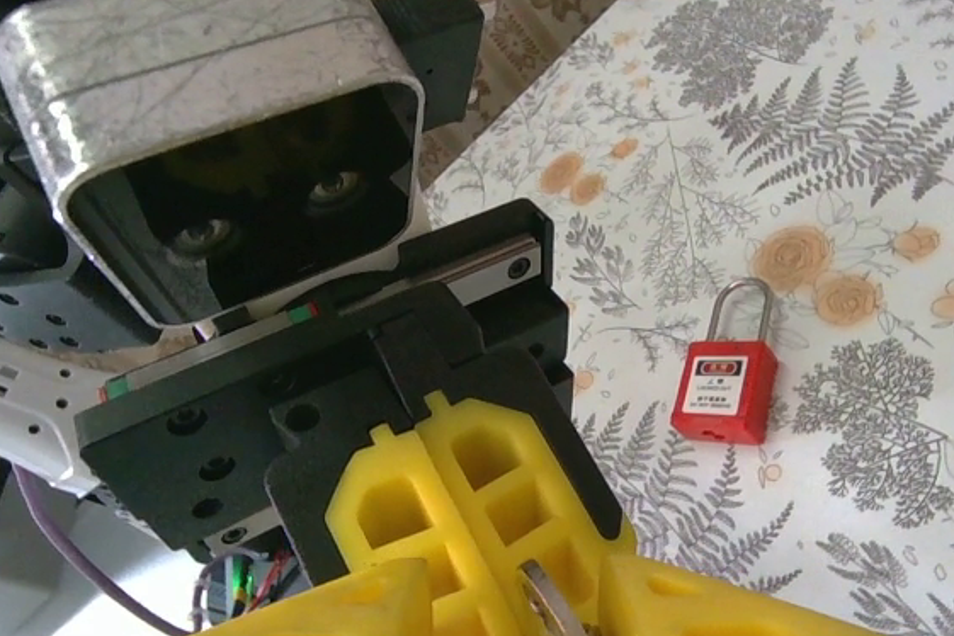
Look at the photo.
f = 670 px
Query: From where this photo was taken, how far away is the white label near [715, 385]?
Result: That's 310 mm.
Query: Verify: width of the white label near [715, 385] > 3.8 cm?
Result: no
